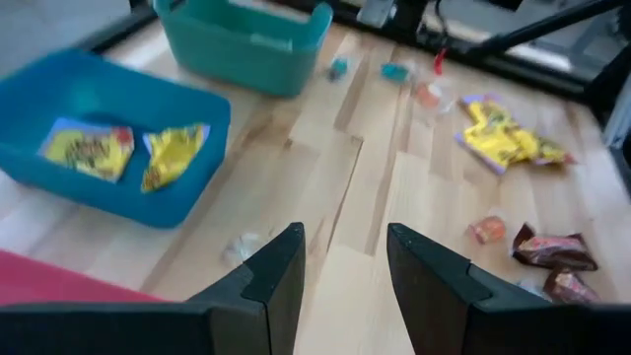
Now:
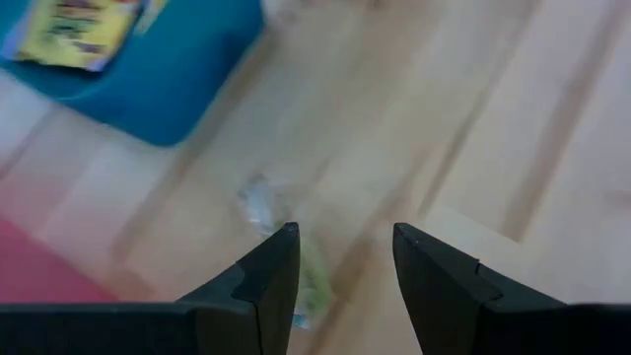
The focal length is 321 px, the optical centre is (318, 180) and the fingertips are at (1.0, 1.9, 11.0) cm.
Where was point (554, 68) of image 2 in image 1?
[373, 175]
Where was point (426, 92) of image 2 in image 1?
[318, 189]
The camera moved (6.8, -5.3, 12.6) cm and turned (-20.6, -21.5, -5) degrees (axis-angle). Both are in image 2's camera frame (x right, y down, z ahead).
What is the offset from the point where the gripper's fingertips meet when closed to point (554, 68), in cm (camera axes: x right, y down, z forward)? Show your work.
In image 1: (373, 175)
Lens distortion: small, but the parallax is too slight for a reliable depth
Depth by eye ≈ 17.0 cm
Right of the camera ≈ 12.7 cm
Down from the camera ≈ -6.0 cm
From the fingertips = (right, down, depth) - fingertips = (12.7, -6.0, 17.0) - (1.0, 1.9, 11.0) = (11.7, -7.9, 6.0) cm
If I closed now, would that point be between the fingertips? no
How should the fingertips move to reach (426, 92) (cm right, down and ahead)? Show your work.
In image 1: (318, 189)
Lens distortion: small
Corrected for the turn = (318, 189) rotated by (20.6, 21.5, 5) degrees = (454, 70)
Shift in x = 454 - 426 = 28 px
Pixels from centre = 454 - 318 = 136 px
Depth = (focal length * move right - pixels from centre * move ahead) / shift = (321 * 6.8 - 136 * 12.6) / 28 = (2182.8 - 1713.6) / 28 = 469.2 / 28 = 16.8 cm
Right of the camera = (x - centre x) * depth / focal length = (426 - 318) * 16.8 / 321 = 5.7 cm
Down from the camera = (y - centre y) * depth / focal length = (92 - 180) * 16.8 / 321 = -4.6 cm
From the fingertips = (right, down, depth) - fingertips = (5.7, -4.6, 16.8) - (1.0, 1.9, 11.0) = (4.7, -6.5, 5.8) cm
If I closed now, would that point be between the fingertips? no
